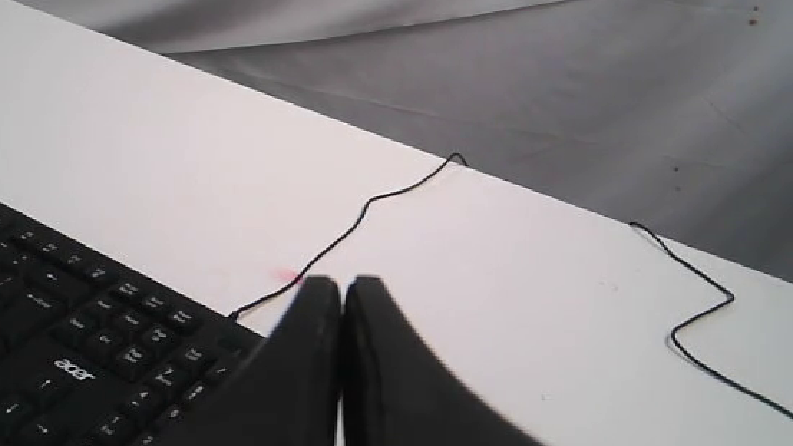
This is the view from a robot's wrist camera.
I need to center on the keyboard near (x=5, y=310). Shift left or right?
For the keyboard near (x=5, y=310), it's left.
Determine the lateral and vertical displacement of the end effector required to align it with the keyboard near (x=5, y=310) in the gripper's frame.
Move the gripper 6.8 inches left and 5.1 inches down.
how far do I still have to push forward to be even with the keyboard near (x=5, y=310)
About 8.9 inches, forward only.
